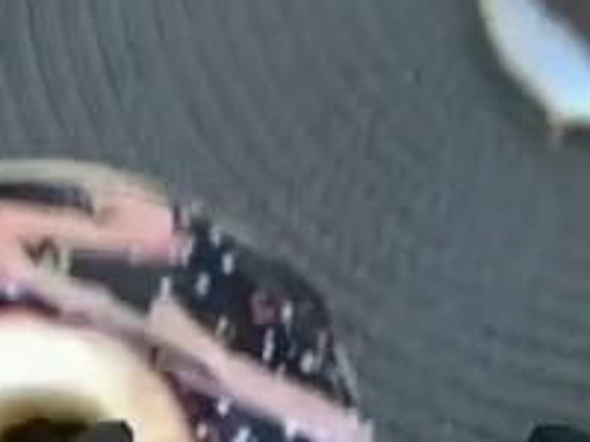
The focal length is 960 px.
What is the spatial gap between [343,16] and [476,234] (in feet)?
0.15

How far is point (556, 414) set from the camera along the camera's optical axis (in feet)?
0.50

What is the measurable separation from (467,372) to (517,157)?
0.134 feet

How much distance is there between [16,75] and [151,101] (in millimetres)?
23

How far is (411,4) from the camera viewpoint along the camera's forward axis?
180mm

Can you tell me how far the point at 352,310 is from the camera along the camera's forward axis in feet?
0.50

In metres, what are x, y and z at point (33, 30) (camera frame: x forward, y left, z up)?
(0.166, 0.045, 0.032)

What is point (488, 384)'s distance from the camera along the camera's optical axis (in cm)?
15.2

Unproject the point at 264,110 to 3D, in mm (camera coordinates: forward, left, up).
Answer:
(166, 6, 18)

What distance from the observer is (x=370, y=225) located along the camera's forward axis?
0.16 meters

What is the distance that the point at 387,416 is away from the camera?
0.15m

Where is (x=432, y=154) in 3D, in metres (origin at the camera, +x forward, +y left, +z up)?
(0.168, -0.023, 0.011)

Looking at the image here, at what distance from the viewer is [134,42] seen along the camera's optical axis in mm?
168

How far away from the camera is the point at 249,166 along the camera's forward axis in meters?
0.16

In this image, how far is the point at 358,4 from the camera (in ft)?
0.58
